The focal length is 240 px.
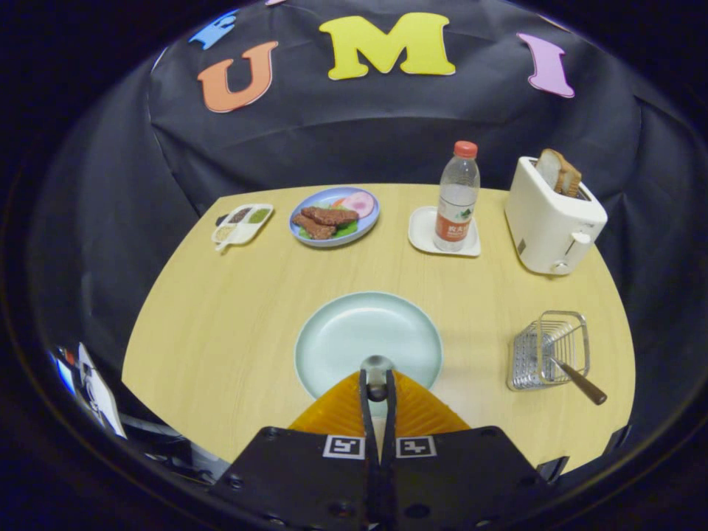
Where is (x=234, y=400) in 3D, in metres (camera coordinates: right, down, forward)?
(-0.200, 0.241, 0.279)

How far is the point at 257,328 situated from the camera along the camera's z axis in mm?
367

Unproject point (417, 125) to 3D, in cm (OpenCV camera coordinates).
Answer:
(16.4, -45.9, 54.6)

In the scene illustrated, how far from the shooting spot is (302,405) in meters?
0.272

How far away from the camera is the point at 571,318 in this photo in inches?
10.32

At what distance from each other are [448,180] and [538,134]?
0.530 metres

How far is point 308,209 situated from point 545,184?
1.560 feet

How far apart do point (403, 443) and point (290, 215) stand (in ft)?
1.724

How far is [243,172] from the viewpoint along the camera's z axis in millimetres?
752

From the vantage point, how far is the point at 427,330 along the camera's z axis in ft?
1.006

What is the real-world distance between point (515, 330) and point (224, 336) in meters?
0.487

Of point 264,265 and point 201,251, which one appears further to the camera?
point 201,251

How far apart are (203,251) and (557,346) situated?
770mm

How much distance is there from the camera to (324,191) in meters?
0.573

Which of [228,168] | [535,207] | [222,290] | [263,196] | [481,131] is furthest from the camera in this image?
[228,168]

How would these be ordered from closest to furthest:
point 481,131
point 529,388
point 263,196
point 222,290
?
point 529,388
point 222,290
point 481,131
point 263,196

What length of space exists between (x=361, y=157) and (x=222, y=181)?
562mm

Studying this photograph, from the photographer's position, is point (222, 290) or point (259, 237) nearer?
point (222, 290)

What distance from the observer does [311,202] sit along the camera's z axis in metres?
0.562

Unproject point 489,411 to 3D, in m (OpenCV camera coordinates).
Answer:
(0.172, 0.224, 0.217)

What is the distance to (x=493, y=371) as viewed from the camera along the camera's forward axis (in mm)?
256

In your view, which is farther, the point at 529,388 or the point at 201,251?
the point at 201,251

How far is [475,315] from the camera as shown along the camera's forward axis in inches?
12.71
